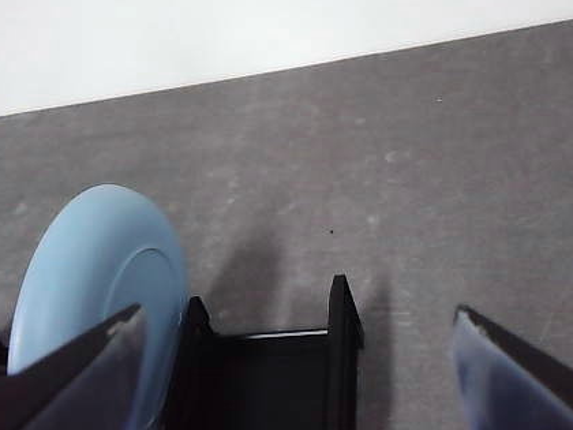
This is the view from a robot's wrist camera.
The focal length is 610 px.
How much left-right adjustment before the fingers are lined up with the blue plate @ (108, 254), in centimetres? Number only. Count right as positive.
-10.0

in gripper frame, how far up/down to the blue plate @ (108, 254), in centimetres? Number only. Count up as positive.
-7.0

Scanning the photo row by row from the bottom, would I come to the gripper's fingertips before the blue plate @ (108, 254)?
yes

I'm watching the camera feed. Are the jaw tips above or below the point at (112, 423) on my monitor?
above

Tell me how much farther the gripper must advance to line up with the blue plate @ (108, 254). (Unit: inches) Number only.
6.9

